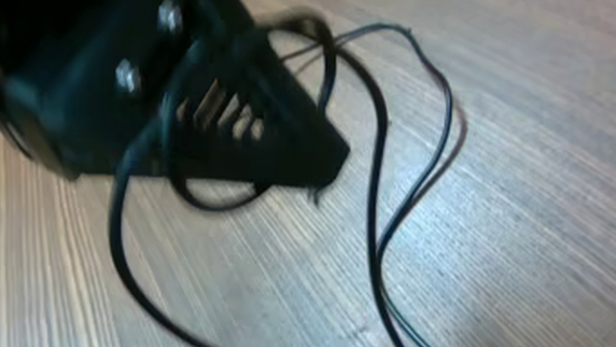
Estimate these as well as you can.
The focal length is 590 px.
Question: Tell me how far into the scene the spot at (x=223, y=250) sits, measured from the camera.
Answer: 36.9cm

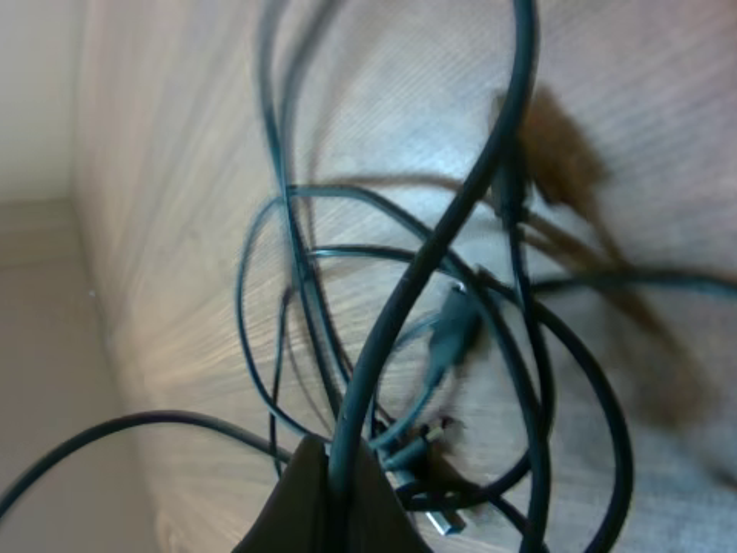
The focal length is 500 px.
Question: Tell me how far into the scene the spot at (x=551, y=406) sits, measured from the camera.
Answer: 13.5cm

